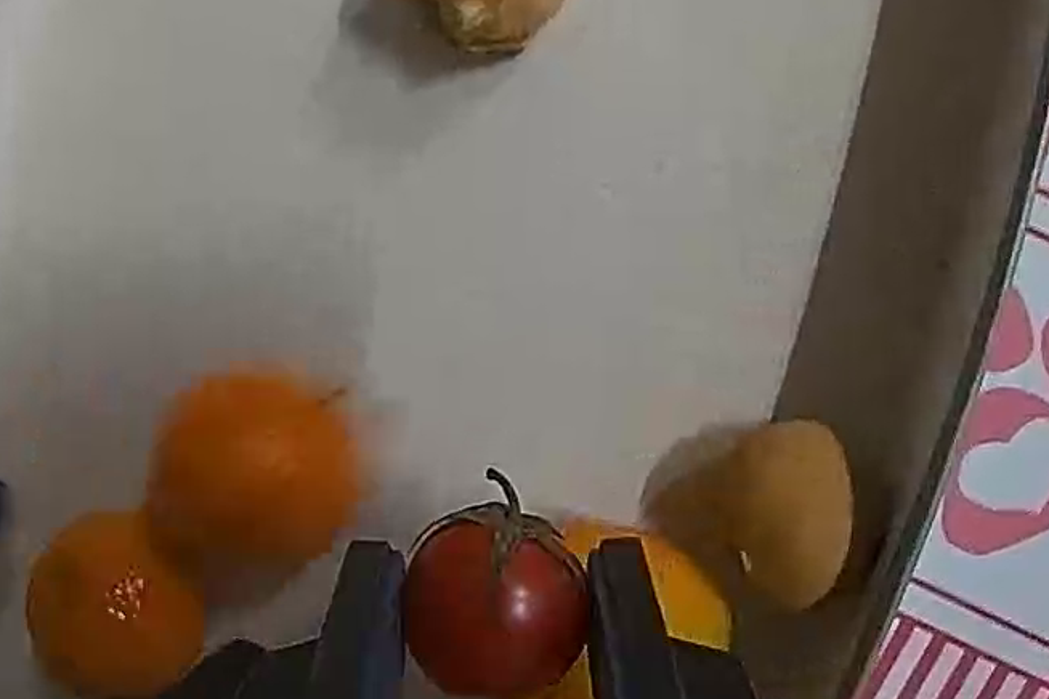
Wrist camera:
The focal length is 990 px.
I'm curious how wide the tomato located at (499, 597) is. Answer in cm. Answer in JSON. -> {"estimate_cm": 2.6}
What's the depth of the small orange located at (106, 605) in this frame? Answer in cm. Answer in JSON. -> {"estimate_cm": 16.6}
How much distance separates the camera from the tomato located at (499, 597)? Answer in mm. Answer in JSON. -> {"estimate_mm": 120}
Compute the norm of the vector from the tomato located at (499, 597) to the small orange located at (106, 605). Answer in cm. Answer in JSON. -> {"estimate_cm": 8.7}
